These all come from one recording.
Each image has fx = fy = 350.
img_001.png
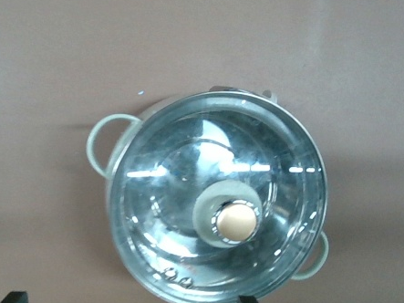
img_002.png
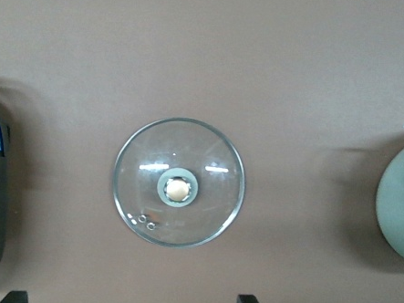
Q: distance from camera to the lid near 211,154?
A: Close to 64.2 cm.
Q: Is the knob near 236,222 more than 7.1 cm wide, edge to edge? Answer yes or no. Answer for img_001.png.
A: no
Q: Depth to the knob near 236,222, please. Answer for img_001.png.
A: Roughly 32.3 cm.
